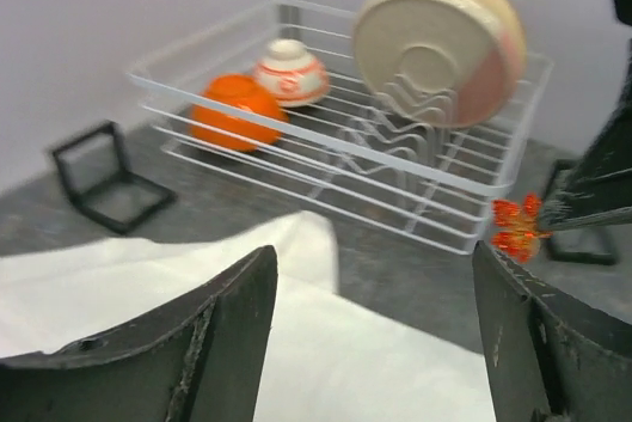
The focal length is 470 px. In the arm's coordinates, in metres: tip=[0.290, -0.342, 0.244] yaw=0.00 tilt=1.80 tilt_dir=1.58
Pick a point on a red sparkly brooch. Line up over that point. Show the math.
Red sparkly brooch: pixel (519, 239)
Where the gripper would land: below the picture
Gap right in the picture ≈ 0.093 m
Gap up in the picture ≈ 0.114 m
Picture right, in the arm's axes = (cos(yaw), sin(yaw)) = (cos(0.00), sin(0.00)) = (1.000, 0.000)
Picture up, in the arm's axes = (-sin(yaw), cos(yaw)) = (0.000, 1.000)
Move = gap right · picture right + gap up · picture up = 0.093 · (1.000, 0.000) + 0.114 · (0.000, 1.000) = (0.093, 0.114) m
Target = tip + move = (0.290, -0.342) + (0.093, 0.114) = (0.383, -0.228) m
Length of the move = √(0.093² + 0.114²) = 0.147 m
Lined up before the move (within 0.02 m)? 0.147 ≥ 0.02, so no
